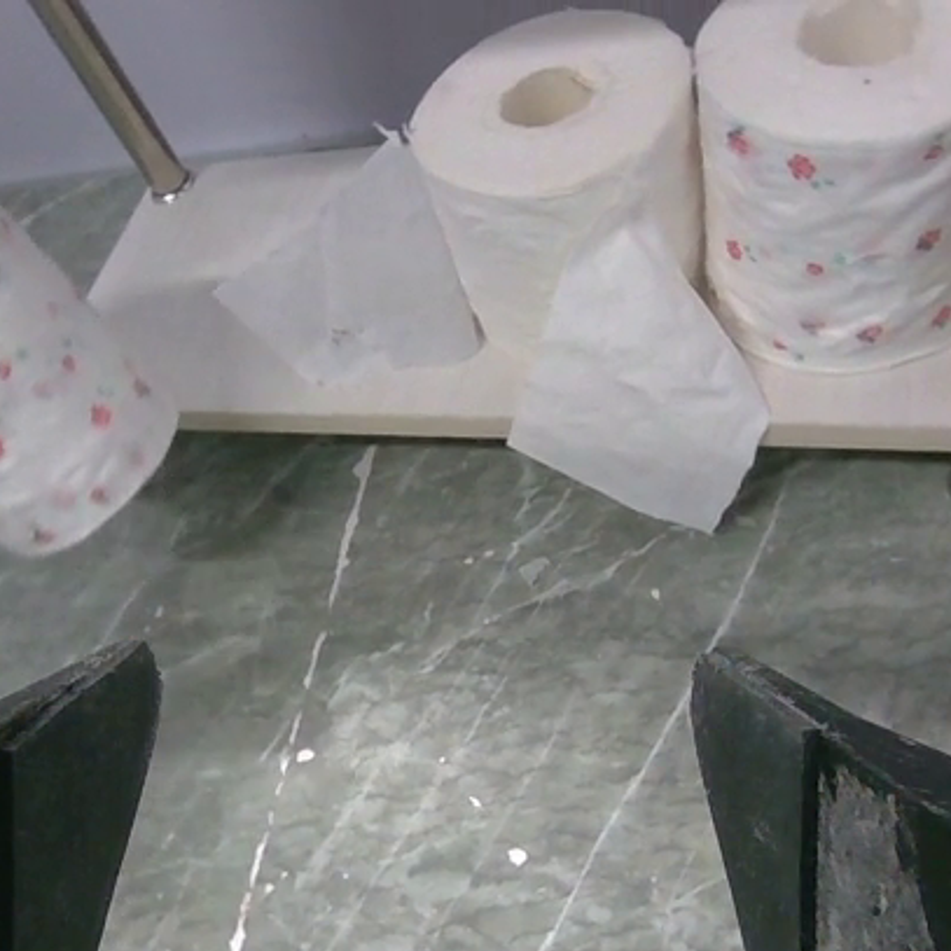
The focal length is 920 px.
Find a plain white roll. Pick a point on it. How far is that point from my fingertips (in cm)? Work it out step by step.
Where the fingertips would meet: at (440, 658), depth ≈ 14.9 cm
Plain white roll: at (564, 122), depth ≈ 34.2 cm
Forward = object depth - fingertip depth = 34.2 - 14.9 = 19.3 cm
Right of the fingertips ≈ 4.2 cm
Down from the fingertips ≈ -17.8 cm
Total distance = √(forward² + right² + down²) = √(19.3² + 4.2² + (-17.8)²) = 26.6 cm
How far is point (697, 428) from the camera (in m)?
0.372
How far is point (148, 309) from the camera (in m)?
0.523
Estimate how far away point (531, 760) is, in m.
0.395
